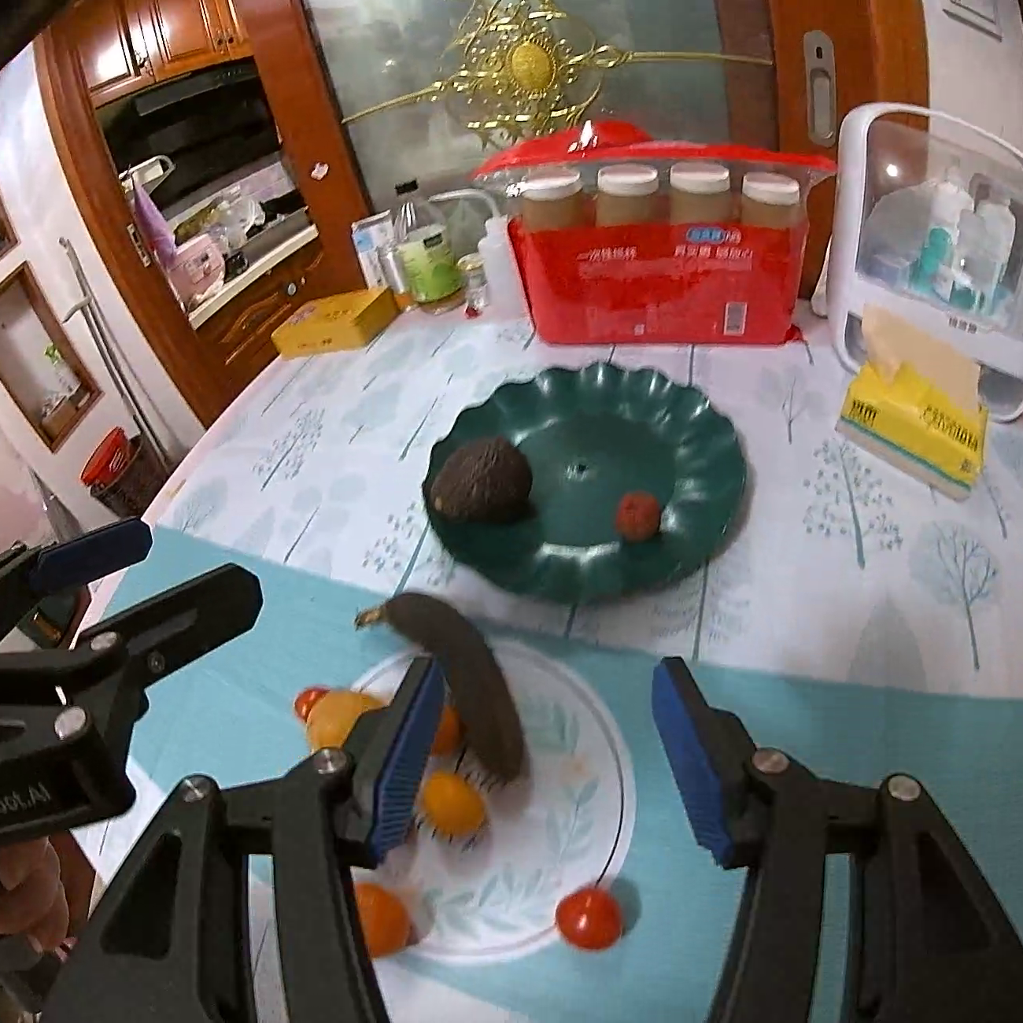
If a loop walks image rows from top to bottom, which of the avocado or the red tomato at (591,921) does it hit first?
the avocado
Moving straight at a fixed speed, which of the avocado or the red tomato at (591,921) would take the camera more seconds to touch?
the avocado
